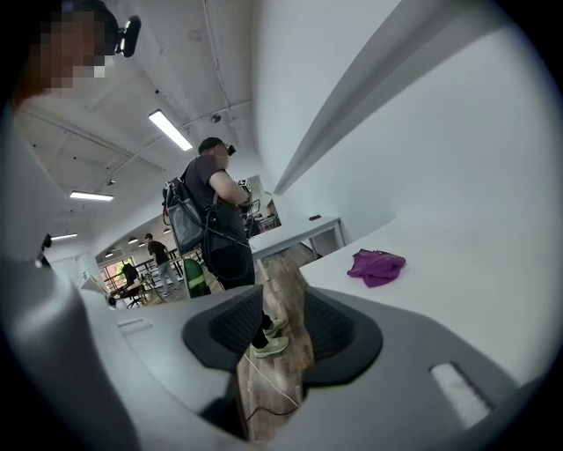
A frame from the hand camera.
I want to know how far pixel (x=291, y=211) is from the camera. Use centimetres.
That's 286.2 centimetres.
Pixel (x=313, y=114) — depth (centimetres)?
I'd say 68.9 centimetres.
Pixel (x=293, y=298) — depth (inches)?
Depth: 55.6 inches.
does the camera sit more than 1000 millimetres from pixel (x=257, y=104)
Yep.
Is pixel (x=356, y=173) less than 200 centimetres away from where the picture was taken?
Yep.
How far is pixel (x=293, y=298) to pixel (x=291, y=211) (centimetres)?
roughly 182.2 centimetres
